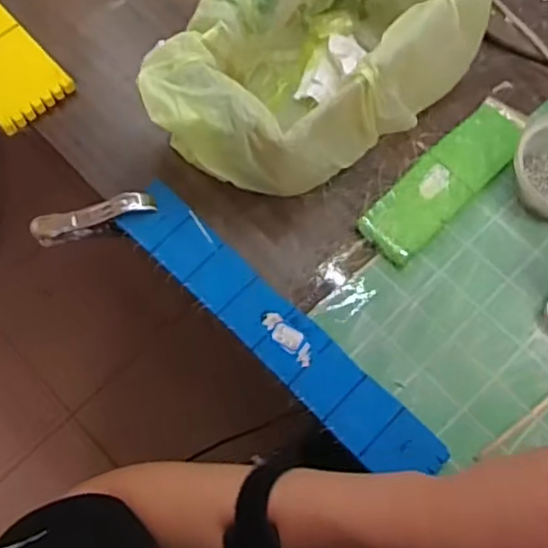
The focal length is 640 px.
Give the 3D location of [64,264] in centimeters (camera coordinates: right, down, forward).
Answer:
(-41.6, -1.9, 126.7)

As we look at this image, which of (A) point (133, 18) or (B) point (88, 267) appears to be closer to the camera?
(A) point (133, 18)

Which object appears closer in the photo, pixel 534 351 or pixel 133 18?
pixel 534 351

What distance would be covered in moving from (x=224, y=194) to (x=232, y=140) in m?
0.086

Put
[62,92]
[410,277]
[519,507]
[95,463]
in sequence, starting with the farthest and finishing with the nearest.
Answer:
[95,463] → [62,92] → [410,277] → [519,507]

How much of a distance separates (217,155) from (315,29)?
0.182 meters

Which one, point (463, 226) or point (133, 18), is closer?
point (463, 226)

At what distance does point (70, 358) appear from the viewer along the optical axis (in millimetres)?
1235

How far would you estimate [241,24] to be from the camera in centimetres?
54.4

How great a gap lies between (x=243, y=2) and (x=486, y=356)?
36.2cm

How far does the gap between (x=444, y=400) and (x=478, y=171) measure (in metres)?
0.210

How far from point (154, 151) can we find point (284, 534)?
1.241ft

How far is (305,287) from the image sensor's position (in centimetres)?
56.5

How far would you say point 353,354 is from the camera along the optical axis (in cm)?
54.4

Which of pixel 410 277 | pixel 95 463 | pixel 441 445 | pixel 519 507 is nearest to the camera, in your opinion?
pixel 519 507

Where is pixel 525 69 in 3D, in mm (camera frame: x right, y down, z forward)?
(248, -201, 637)

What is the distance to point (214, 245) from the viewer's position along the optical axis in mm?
571

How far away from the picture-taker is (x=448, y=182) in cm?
58.1

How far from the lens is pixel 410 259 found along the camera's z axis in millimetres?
572

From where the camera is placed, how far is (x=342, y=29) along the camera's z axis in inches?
24.16

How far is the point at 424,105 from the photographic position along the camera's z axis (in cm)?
59.3

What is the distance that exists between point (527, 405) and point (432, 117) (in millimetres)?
278

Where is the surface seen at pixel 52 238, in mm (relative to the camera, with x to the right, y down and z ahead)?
(-206, -33, 596)
